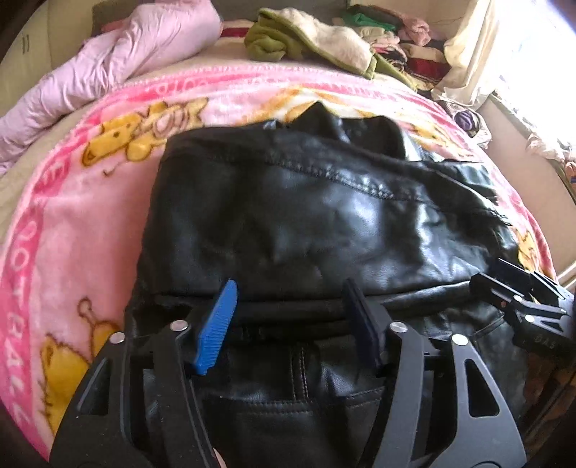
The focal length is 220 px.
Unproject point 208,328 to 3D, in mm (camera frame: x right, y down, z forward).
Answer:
(-29, 36, 72)

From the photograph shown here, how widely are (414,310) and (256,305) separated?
4.57 inches

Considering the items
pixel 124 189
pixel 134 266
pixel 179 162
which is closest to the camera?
pixel 134 266

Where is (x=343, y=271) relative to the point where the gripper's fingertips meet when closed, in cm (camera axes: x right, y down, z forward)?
(3.4, -0.9, 0.1)

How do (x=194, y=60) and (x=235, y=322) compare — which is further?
(x=194, y=60)

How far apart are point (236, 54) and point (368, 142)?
0.74 m

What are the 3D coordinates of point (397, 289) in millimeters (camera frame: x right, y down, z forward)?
(71, 39, 128)

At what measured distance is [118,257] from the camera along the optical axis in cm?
14.3

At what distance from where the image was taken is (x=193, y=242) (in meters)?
0.13

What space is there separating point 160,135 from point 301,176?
0.22 meters

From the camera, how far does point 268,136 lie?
18.6cm

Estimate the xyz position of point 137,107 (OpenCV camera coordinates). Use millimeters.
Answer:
(-272, -220, 289)

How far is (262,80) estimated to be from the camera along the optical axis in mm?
397

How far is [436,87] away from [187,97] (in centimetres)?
179.1

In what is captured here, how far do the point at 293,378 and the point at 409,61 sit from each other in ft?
5.99

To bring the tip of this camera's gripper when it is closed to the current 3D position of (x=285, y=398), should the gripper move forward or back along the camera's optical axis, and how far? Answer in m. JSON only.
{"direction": "back", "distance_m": 0.027}

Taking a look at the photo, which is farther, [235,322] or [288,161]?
[288,161]

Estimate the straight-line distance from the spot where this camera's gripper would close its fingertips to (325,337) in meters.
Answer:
0.04

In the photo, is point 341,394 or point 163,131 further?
point 163,131

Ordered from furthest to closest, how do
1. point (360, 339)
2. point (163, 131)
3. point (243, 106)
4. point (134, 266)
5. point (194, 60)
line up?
point (194, 60) → point (243, 106) → point (163, 131) → point (134, 266) → point (360, 339)

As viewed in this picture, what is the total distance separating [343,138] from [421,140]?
0.22 metres

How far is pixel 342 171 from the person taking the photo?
0.613 feet

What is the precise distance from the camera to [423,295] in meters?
0.13

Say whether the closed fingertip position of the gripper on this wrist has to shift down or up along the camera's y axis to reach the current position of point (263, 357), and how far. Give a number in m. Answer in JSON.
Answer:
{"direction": "down", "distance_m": 0.045}

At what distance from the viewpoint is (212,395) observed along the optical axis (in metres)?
0.10

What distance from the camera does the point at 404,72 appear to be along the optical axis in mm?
1113

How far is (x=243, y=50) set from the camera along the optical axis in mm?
691
